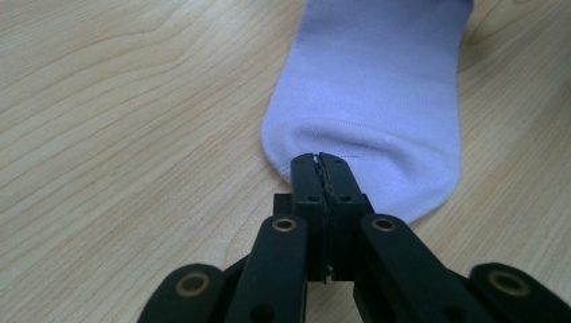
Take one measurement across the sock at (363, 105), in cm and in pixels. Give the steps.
Real size ≈ 8.5 cm
Edge pixels: (270, 98), (457, 112)
Size in the image = √((457 − 270)² + (112 − 98)²) = 188 px
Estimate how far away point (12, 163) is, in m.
0.12
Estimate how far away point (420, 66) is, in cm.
13.3
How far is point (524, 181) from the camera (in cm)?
11.9
